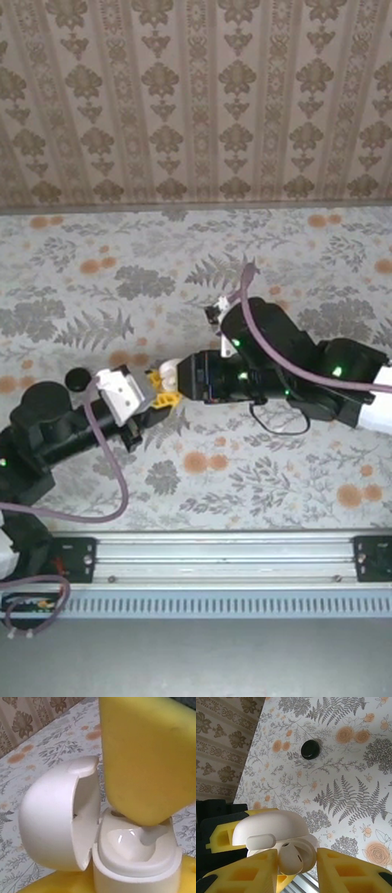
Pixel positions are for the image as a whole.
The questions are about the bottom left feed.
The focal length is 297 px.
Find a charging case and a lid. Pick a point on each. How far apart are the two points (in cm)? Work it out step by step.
Charging case: at (131, 888), depth ≈ 6.4 cm
Lid: at (57, 822), depth ≈ 6.3 cm
Offset across the image ≈ 2.1 cm
Depth offset = 6.4 - 6.3 = 0.1 cm
Straight-line distance = √(offset across the image² + depth offset²) = √(2.1² + 0.1²) = 2.1 cm
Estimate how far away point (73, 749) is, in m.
0.65
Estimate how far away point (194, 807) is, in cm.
43.3
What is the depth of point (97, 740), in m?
0.66
